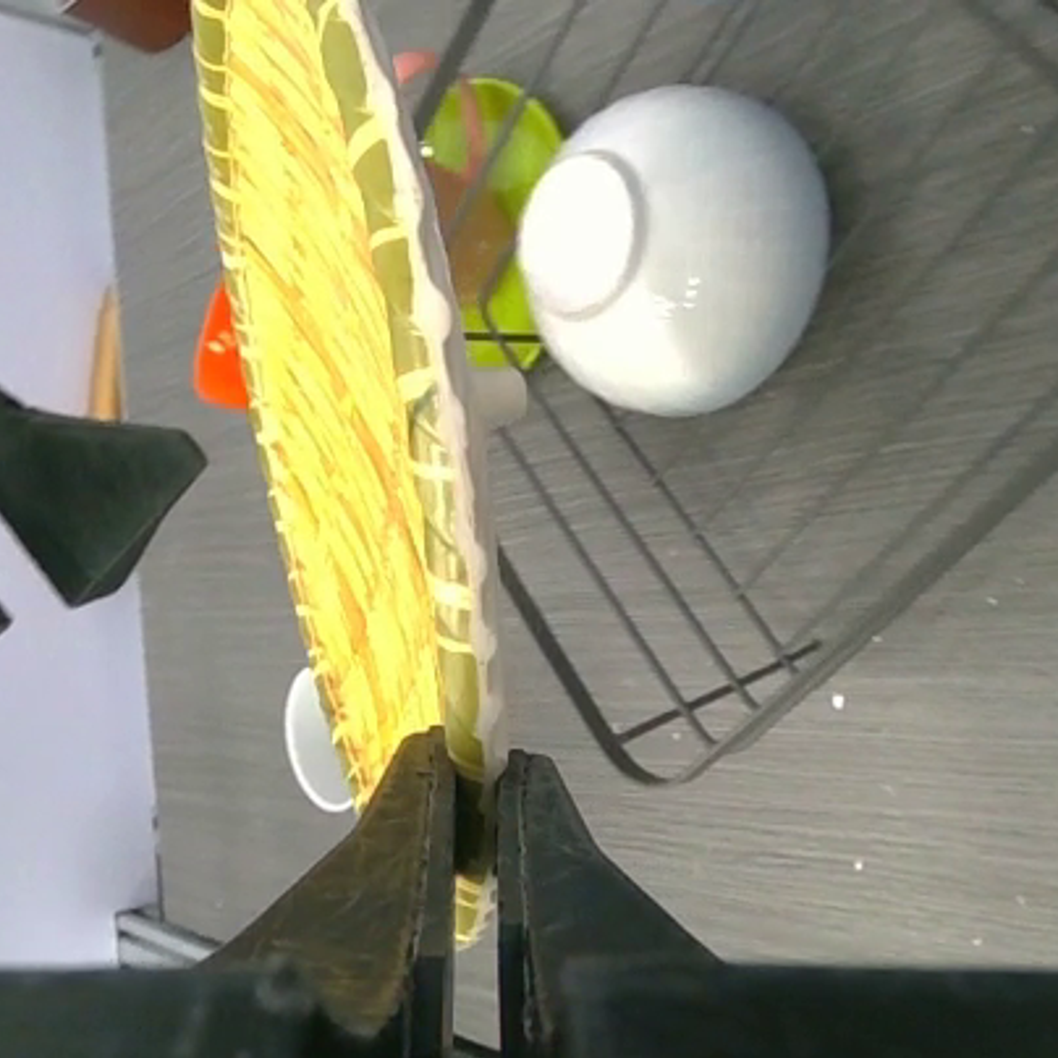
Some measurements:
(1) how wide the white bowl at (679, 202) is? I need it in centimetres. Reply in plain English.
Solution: The estimated width of the white bowl at (679, 202) is 10.5 centimetres.
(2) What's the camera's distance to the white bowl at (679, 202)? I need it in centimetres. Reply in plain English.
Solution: Seen from the camera, the white bowl at (679, 202) lies at a depth of 36.8 centimetres.
